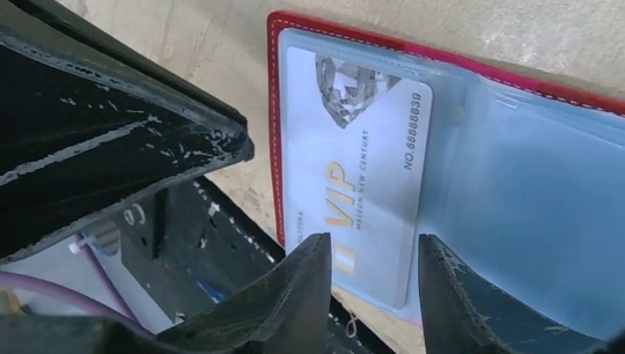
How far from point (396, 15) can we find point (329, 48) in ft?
0.076

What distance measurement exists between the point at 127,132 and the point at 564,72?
117 mm

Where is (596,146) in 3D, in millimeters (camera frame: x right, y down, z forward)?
(67, -7, 110)

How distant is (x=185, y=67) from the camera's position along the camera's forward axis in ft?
0.798

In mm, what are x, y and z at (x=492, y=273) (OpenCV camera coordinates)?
(53, 28, 143)

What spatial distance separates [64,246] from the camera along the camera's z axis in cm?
44.5

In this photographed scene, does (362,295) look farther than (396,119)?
Yes

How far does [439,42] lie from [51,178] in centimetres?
11.2

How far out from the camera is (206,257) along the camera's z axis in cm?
28.8

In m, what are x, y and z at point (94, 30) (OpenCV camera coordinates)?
(-0.057, -0.039, 0.140)

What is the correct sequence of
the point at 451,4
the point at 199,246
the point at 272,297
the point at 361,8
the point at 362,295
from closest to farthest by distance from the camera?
the point at 272,297 < the point at 451,4 < the point at 361,8 < the point at 362,295 < the point at 199,246

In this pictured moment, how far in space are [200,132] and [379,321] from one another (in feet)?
0.347

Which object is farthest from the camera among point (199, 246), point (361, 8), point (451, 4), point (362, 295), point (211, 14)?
point (199, 246)

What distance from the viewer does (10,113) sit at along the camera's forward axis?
0.130 metres

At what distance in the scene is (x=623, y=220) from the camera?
0.363 ft

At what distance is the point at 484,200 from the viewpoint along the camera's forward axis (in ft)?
0.453

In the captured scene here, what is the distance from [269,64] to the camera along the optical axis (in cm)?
19.6

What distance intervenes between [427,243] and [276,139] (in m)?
0.089

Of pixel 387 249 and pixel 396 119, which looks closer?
pixel 396 119

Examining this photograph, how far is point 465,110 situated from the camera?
13.4 centimetres

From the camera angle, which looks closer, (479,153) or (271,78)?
(479,153)

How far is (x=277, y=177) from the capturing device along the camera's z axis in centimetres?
21.4

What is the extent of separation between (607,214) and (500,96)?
0.039m
